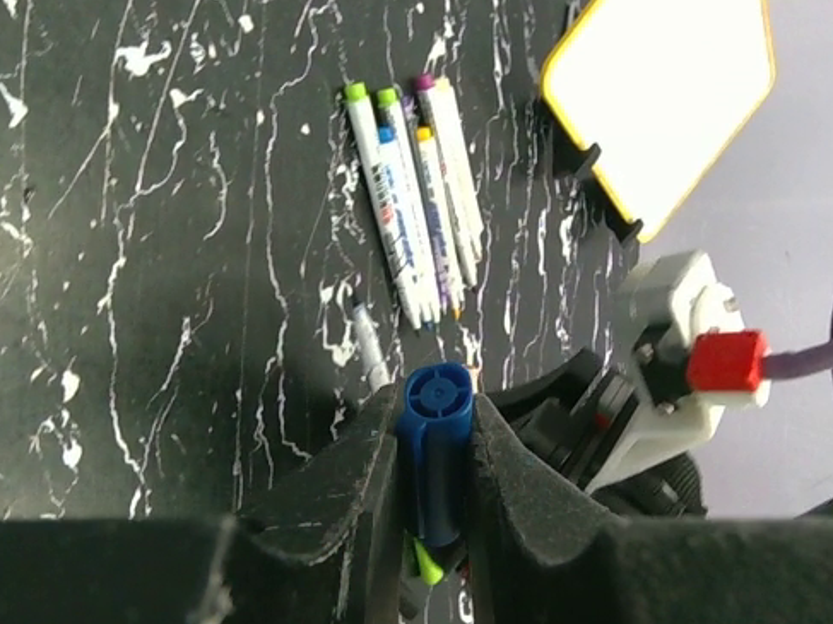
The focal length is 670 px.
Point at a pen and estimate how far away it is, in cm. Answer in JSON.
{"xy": [361, 118], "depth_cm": 31.4}
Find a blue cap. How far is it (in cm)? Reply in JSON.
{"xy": [433, 424], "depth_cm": 10.9}
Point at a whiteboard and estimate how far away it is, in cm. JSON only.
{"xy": [662, 67], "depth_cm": 52.5}
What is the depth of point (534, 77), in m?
0.506
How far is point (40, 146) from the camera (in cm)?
19.6
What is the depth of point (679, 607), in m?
0.031
